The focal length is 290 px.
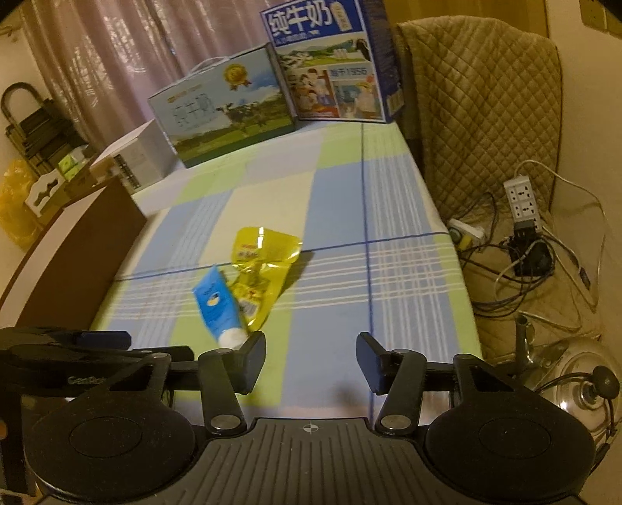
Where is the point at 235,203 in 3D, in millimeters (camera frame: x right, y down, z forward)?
(-122, -103, 447)

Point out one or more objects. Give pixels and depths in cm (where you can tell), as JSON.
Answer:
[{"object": "pouch", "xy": [262, 268], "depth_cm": 30.5}, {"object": "kettle", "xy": [575, 373]}, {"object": "power strip", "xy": [523, 202], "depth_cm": 56.8}, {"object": "tube", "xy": [216, 307], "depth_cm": 29.7}]

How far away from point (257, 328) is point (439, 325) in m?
0.17

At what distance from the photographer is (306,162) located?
1.525 feet

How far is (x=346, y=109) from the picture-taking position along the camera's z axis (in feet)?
1.68

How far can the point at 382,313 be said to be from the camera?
253mm

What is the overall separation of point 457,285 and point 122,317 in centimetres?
42.8

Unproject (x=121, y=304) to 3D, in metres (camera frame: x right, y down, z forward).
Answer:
(-0.290, 0.057, 0.372)

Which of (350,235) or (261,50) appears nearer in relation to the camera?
(350,235)

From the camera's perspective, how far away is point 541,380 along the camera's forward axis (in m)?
0.28

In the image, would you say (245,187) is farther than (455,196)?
No

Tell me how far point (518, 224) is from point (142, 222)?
2.798 ft

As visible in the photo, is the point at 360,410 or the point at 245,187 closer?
the point at 360,410

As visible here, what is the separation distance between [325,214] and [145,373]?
31.3 centimetres

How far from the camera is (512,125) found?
506 millimetres

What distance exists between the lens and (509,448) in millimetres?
41

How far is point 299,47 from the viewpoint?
441mm

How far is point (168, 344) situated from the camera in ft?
0.97
